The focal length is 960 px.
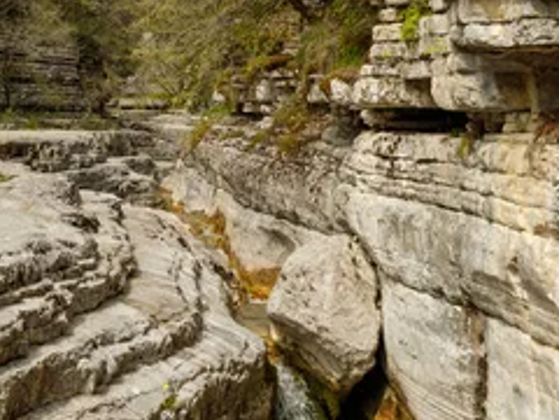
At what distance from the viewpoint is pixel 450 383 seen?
10.5 meters

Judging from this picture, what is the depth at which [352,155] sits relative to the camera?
42.9 ft

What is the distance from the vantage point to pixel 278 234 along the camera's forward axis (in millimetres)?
16746

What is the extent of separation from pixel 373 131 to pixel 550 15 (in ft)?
13.7

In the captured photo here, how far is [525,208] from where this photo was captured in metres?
9.16

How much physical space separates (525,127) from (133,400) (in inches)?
182

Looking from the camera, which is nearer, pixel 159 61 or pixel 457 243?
pixel 457 243

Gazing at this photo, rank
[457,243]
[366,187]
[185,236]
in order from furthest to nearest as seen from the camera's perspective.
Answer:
[185,236] → [366,187] → [457,243]

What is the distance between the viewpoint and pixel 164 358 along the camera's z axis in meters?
9.57

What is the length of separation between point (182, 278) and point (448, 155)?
3.78 metres

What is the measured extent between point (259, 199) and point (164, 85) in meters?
5.20

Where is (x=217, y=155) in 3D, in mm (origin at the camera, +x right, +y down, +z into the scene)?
(-1314, -1162, 20182)

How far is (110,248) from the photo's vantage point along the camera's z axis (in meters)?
11.4

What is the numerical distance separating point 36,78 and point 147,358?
855 inches

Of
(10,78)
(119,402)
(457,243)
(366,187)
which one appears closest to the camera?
(119,402)

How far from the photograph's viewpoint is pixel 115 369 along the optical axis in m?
8.65

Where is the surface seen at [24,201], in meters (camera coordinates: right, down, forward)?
(-3.34, -0.11, 12.40)

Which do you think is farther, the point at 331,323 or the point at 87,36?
the point at 87,36

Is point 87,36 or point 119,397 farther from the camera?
point 87,36

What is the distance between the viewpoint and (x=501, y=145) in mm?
9651

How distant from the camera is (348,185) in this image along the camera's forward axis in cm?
1317

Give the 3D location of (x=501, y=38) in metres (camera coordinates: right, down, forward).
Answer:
(2.08, -1.61, 9.03)

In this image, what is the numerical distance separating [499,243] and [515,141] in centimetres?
103
